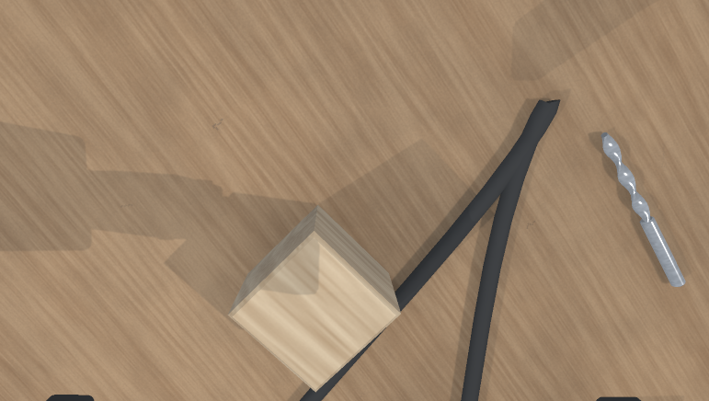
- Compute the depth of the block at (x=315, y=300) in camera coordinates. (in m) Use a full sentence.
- The block at (x=315, y=300) sits 0.158 metres from the camera.
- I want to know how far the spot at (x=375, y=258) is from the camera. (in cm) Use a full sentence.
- The distance between the lens and the spot at (x=375, y=258) is 19.9 centimetres.
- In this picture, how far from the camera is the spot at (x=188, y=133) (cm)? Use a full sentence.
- The z-distance from the camera to the spot at (x=188, y=133) is 18.5 centimetres.
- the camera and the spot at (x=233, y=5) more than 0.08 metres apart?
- Yes
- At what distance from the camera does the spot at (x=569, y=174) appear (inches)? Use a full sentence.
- Looking through the camera, the spot at (x=569, y=174) is about 7.7 inches away.
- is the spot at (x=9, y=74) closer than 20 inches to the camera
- Yes
